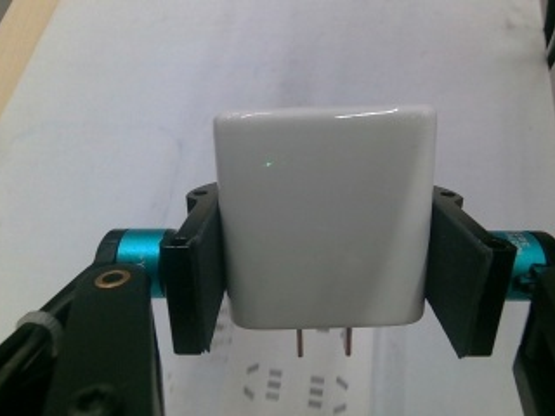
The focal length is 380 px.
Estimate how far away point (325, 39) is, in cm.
35.2
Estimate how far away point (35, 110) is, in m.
0.369
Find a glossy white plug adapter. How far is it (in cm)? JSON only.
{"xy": [325, 169], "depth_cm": 8.3}
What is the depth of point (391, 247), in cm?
8.8
